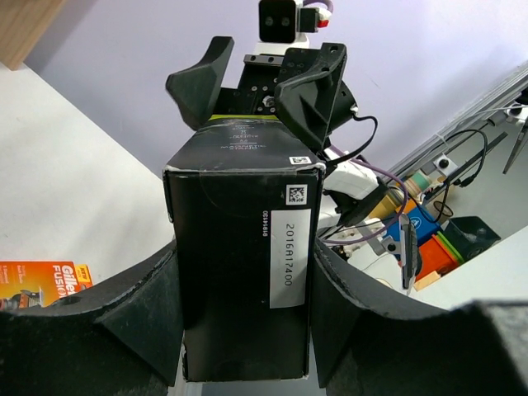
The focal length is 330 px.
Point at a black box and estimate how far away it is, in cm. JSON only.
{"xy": [242, 181], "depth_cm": 10.5}
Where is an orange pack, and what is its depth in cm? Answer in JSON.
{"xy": [30, 284], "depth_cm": 37.3}
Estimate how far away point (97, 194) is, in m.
0.604
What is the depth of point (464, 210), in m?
2.597
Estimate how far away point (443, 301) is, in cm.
227.6
